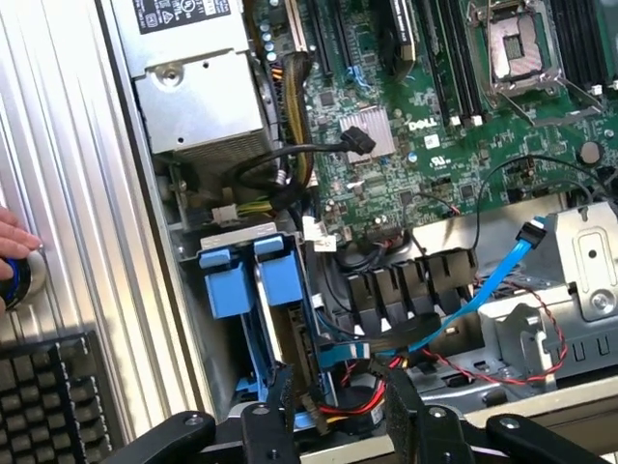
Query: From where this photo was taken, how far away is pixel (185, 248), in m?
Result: The camera is 0.224 metres from pixel (185, 248).
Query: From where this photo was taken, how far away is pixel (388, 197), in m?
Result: The camera is 0.361 metres from pixel (388, 197).
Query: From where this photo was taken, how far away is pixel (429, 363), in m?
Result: The camera is 0.276 metres from pixel (429, 363).
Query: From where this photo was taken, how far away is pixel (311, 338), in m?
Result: The camera is 0.229 metres from pixel (311, 338).
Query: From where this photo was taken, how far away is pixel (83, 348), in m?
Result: The camera is 0.354 metres from pixel (83, 348).
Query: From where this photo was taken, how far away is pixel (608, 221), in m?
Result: The camera is 0.281 metres from pixel (608, 221).
